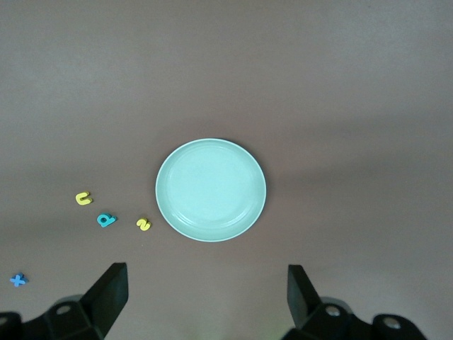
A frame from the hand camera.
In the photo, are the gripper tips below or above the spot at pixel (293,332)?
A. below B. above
B. above
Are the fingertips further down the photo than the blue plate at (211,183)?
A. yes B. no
A. yes
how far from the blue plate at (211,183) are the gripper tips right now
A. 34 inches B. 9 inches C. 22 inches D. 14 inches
D. 14 inches
